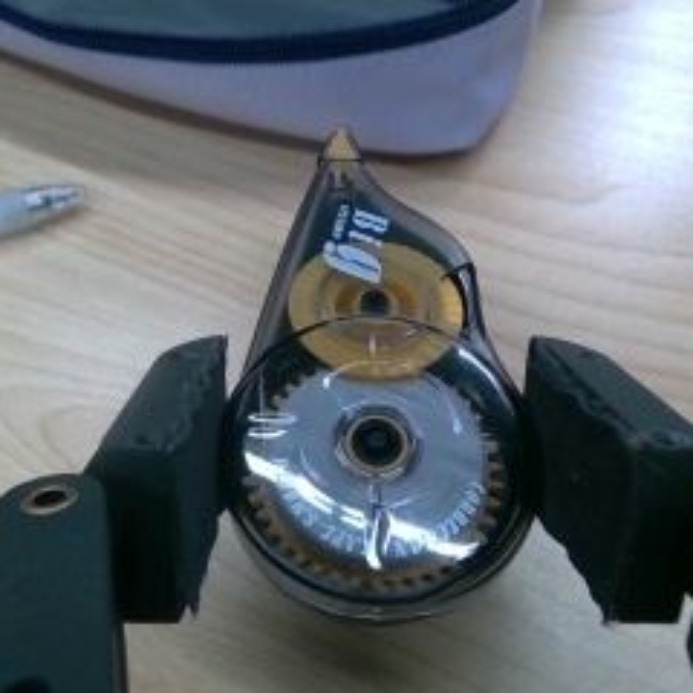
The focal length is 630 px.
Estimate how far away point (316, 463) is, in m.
0.085
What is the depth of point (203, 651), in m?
0.119
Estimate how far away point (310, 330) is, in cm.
9.1
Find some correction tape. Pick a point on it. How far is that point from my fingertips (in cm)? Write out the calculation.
Where the fingertips would meet: pixel (374, 394), depth: about 11.2 cm
Correction tape: pixel (382, 446), depth: about 8.5 cm
Forward = object depth - fingertip depth = 8.5 - 11.2 = -2.7 cm
Right of the fingertips: about -0.1 cm
Down from the fingertips: about 0.5 cm
Straight-line distance = sqrt(forward^2 + right^2 + down^2) = sqrt((-2.7)^2 + (-0.1)^2 + 0.5^2) = 2.7 cm
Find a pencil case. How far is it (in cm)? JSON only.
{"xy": [397, 67], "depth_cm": 15.4}
